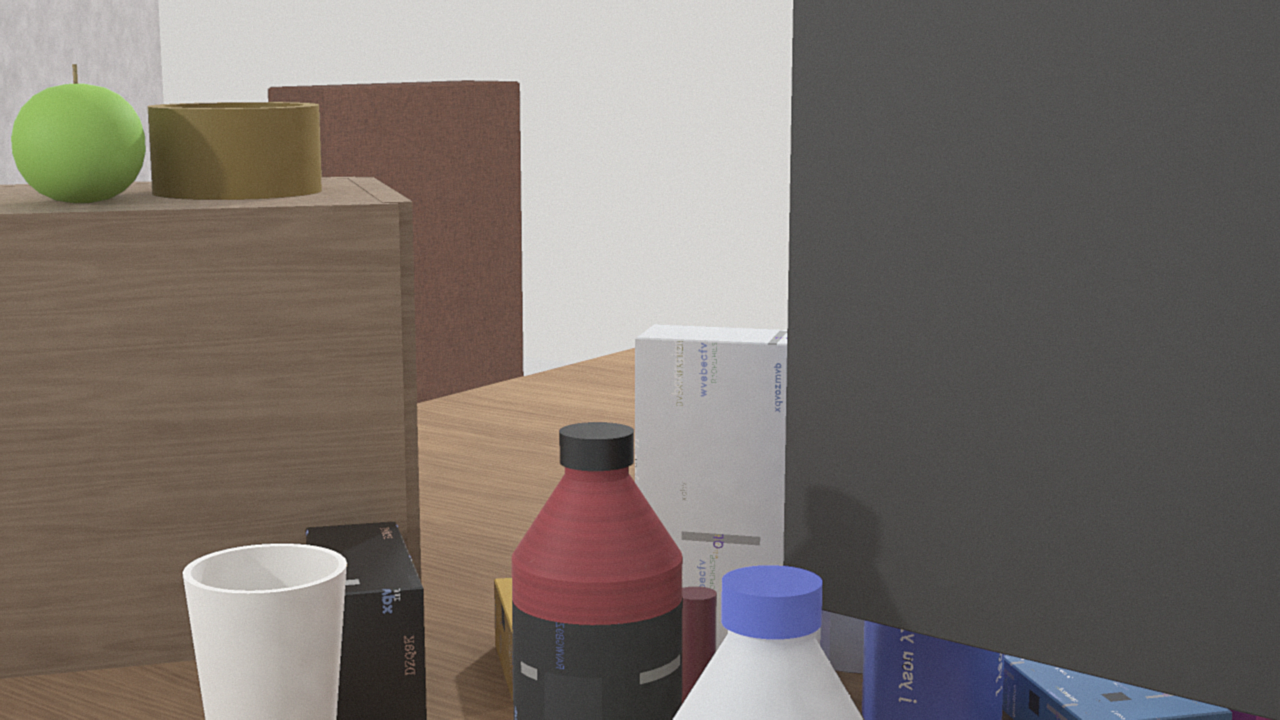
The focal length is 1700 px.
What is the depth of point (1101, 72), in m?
0.630
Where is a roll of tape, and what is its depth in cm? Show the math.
Pixel: (234, 150)
Edges: (150, 151), (320, 151)
Apparent size = 320 - 150 = 170 px
Actual size ≈ 9.0 cm
Distance from the camera = focal length × actual size / apparent size = 1700 × 9.0 / 170 = 90.0 cm
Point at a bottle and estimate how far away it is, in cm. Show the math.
Pixel: (597, 593)
Edges: (512, 571), (682, 571)
Apparent size = 682 - 512 = 170 px
Actual size ≈ 6.7 cm
Distance from the camera = focal length × actual size / apparent size = 1700 × 6.7 / 170 = 67.0 cm
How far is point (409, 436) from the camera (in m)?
0.916
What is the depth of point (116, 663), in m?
0.891
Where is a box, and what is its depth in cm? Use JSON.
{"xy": [378, 623], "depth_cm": 80.3}
